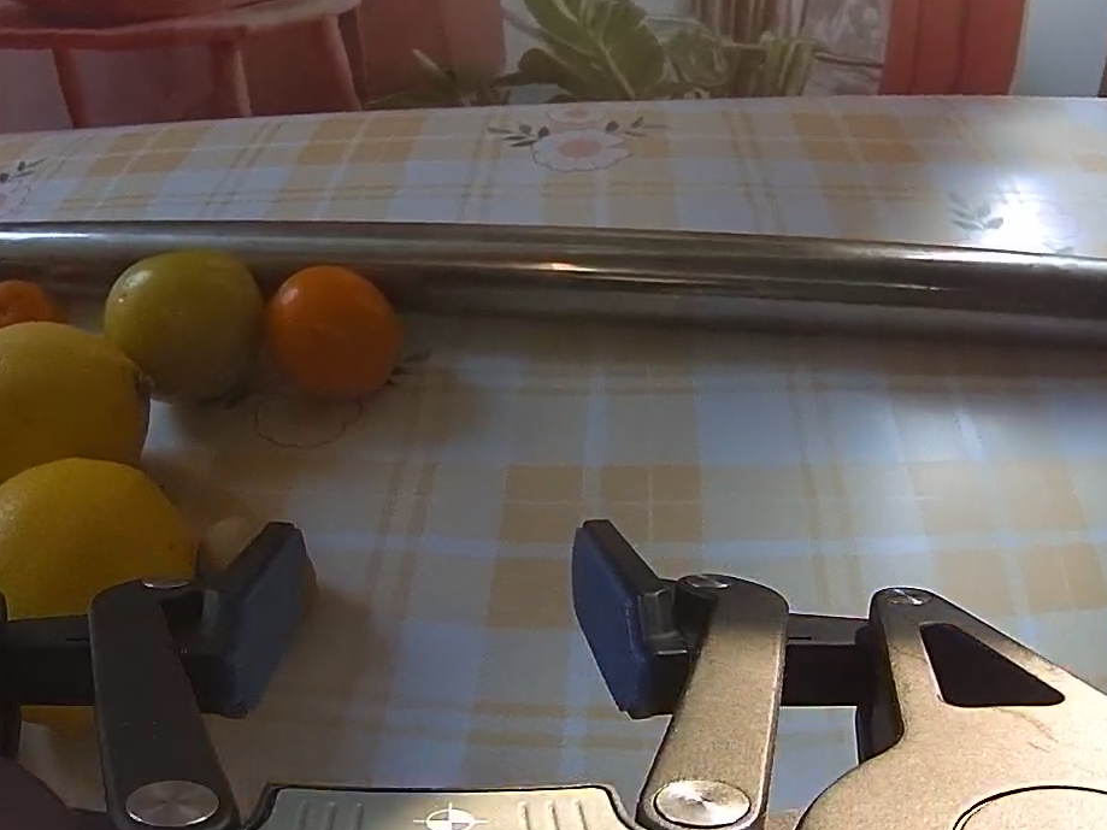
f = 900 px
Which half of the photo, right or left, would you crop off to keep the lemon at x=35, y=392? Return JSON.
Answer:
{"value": "right"}
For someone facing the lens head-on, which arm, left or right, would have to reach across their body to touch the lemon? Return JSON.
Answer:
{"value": "left"}
